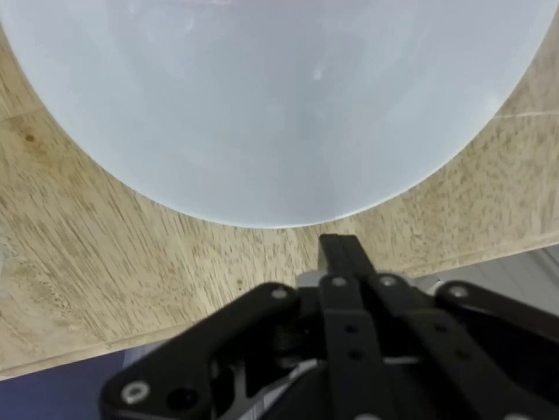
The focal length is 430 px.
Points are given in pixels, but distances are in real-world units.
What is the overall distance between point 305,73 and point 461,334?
0.10 m

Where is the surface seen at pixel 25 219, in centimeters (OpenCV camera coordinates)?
(-11.4, 0.4, 18.8)

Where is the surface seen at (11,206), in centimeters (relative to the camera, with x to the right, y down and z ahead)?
(-11.8, -0.1, 18.3)

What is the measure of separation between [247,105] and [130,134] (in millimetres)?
44

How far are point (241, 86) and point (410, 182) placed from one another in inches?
2.99

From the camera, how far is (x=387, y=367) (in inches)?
3.43

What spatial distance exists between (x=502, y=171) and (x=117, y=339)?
0.723 feet

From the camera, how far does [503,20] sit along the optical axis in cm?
14.3

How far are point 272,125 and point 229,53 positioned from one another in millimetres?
31

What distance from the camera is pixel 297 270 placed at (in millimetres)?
224

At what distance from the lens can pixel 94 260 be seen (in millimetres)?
207

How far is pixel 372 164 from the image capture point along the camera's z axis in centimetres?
17.1

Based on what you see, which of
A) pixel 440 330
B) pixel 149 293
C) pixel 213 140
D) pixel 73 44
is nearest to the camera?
pixel 440 330

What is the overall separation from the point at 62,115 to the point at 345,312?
111mm

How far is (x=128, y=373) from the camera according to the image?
0.291 ft

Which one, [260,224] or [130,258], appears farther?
[130,258]

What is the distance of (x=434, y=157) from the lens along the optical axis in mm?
167

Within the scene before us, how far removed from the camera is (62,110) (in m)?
0.14

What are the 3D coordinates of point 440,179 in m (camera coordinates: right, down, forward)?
(0.073, -0.014, 0.197)

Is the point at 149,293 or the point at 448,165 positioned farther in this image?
the point at 149,293

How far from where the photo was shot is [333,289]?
0.407 feet

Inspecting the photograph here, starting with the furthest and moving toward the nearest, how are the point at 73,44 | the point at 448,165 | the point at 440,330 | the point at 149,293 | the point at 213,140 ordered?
the point at 149,293
the point at 448,165
the point at 213,140
the point at 73,44
the point at 440,330

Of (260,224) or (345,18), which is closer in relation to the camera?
(345,18)
